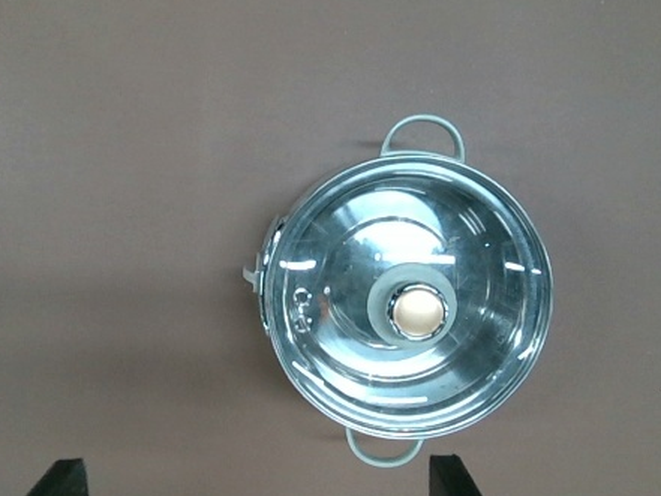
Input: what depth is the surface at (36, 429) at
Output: ~24.3 inches
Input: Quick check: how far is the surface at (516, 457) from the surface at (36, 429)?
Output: ~20.7 inches
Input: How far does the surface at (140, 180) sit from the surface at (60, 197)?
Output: ~3.5 inches
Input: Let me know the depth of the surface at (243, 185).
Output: ~23.9 inches
